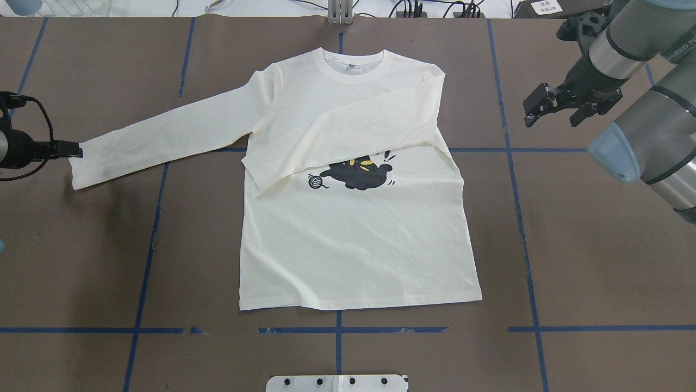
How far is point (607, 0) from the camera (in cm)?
114.2
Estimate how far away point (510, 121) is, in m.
0.933
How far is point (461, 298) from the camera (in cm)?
78.0
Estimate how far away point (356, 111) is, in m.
0.932
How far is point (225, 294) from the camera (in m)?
0.782
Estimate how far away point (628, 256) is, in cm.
81.7
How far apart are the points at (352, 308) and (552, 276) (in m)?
0.424
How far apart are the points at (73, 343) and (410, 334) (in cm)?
65.7
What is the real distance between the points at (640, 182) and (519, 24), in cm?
50.9
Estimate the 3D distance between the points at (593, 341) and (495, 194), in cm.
34.8
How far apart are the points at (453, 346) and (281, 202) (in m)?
0.465
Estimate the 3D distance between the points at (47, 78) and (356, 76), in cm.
78.0
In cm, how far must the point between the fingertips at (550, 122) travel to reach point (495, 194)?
19.8
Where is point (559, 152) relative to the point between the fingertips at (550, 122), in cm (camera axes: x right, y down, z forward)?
10.9, 3.8, 16.6
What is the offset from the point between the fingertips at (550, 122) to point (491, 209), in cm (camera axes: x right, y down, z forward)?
-6.9, 17.2, 11.9
